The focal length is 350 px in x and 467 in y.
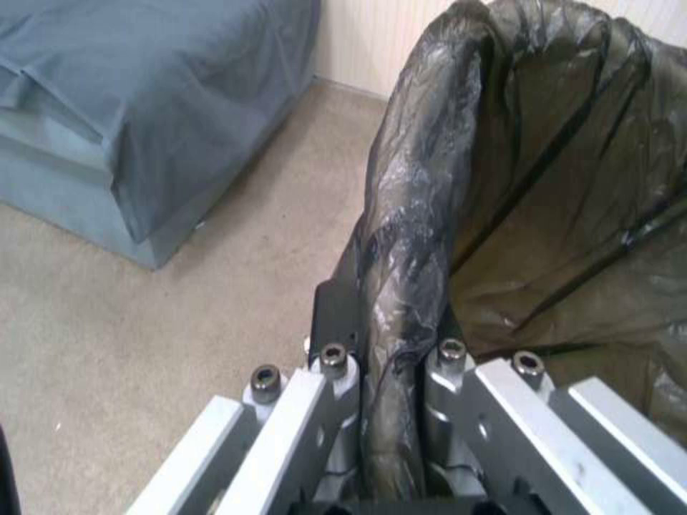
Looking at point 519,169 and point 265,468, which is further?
point 519,169

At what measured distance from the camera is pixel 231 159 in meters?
0.667

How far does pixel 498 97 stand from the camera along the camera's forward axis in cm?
17.4

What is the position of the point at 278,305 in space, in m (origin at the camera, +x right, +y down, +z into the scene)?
(-0.117, 0.057, 0.646)

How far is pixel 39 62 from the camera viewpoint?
44.6 cm

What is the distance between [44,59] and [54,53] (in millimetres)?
14

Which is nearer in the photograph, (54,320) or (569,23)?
(569,23)

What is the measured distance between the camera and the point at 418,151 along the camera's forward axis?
0.122 meters

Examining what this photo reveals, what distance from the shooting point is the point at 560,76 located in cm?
17.5

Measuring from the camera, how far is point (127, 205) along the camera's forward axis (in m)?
0.497

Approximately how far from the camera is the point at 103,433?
18.87 inches

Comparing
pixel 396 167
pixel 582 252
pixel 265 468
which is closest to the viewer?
pixel 265 468

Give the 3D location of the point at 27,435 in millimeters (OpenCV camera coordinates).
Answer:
(-422, 173, 470)

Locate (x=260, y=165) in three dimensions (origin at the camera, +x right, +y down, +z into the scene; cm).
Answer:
(-20.7, -18.6, 88.9)

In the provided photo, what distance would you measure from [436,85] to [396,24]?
3.365 ft

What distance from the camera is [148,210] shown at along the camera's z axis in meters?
0.535

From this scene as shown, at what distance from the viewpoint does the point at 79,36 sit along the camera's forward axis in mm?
495

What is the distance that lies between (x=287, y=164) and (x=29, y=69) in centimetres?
52.8

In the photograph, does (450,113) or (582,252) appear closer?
(450,113)

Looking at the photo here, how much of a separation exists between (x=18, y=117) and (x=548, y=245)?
645mm

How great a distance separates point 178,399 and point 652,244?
55.4 cm

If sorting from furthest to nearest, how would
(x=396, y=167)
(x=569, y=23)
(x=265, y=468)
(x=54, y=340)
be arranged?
(x=54, y=340), (x=569, y=23), (x=396, y=167), (x=265, y=468)

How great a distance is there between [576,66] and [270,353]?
51.2cm
